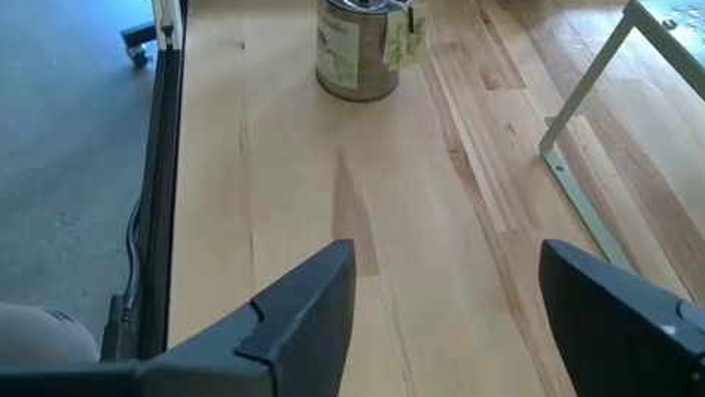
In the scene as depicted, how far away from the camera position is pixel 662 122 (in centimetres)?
44.2

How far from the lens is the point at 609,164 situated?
0.41 meters

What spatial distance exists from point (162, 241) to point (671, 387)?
1.082ft

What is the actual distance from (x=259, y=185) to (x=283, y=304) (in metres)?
0.30

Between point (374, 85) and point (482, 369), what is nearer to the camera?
point (482, 369)

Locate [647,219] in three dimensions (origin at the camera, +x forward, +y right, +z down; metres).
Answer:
(0.374, 0.245, 0.018)

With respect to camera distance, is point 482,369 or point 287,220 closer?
point 482,369

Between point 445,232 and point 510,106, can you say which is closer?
point 445,232

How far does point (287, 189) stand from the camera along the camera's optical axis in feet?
1.23

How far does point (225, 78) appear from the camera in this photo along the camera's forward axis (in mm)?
438

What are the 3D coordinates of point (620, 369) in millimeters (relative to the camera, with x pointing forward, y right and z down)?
(71, 41, 27)

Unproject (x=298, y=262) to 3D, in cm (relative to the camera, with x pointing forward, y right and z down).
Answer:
(33.9, -3.6, 4.3)

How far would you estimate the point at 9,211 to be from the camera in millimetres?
1293

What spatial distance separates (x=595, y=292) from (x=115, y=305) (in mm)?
263

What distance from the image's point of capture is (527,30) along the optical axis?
511mm

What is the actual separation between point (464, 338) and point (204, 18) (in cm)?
38.5

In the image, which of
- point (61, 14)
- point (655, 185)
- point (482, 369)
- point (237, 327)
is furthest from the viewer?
point (61, 14)

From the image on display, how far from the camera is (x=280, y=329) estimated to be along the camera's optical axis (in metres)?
0.07

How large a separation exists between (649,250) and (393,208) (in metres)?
0.21

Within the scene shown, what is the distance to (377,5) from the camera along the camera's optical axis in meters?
0.37

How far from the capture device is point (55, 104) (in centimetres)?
149.6

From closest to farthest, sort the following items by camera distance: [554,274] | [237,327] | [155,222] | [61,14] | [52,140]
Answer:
[237,327], [554,274], [155,222], [52,140], [61,14]

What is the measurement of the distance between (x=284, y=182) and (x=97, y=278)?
101.5 cm
